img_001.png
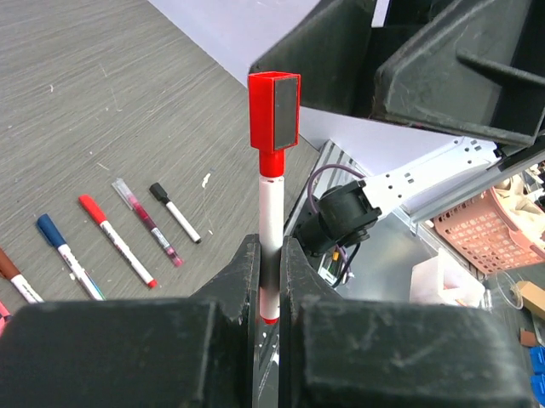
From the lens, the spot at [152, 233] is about 44 centimeters away.
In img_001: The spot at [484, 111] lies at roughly 13 centimeters from the camera.
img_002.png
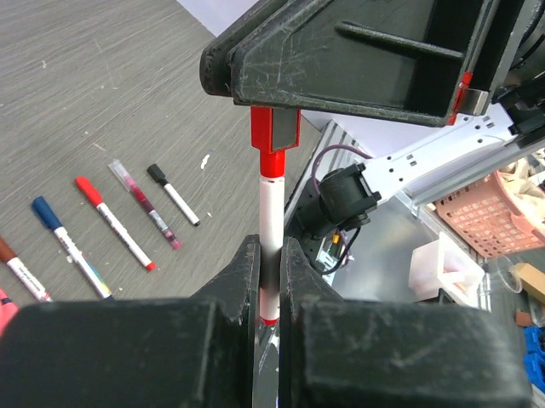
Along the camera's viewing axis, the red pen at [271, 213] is 12 centimeters out.
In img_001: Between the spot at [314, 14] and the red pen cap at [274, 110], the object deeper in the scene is the spot at [314, 14].
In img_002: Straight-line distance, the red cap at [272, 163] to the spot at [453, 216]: 86 centimeters.
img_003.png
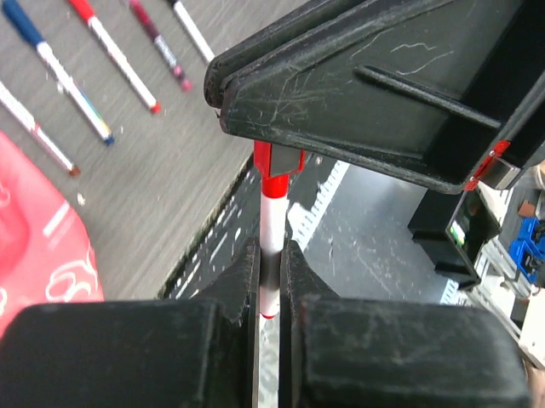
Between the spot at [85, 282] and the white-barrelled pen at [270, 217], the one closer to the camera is the white-barrelled pen at [270, 217].
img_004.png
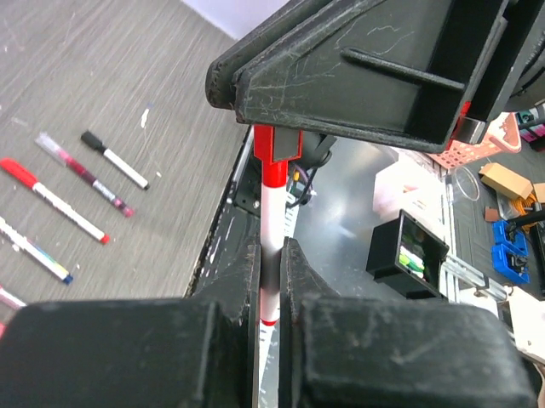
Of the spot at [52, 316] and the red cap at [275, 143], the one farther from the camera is the red cap at [275, 143].
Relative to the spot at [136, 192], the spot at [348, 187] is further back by 24 centimeters.
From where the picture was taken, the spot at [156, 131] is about 49 centimeters away.
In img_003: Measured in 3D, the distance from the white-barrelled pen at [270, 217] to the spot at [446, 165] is 6 centimeters.
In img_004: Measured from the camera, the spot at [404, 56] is 11 centimeters away.
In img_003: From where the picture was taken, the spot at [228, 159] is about 40 centimeters away.
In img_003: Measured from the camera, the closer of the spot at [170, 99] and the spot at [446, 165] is the spot at [446, 165].
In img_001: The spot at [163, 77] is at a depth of 59 centimeters.
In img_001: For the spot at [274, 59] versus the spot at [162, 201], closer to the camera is the spot at [274, 59].
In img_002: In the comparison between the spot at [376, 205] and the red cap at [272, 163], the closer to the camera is the red cap at [272, 163].
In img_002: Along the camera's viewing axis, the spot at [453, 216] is 84 centimeters out.
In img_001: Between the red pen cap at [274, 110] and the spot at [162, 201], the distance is 40 centimeters.
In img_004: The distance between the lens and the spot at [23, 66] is 42 centimeters.
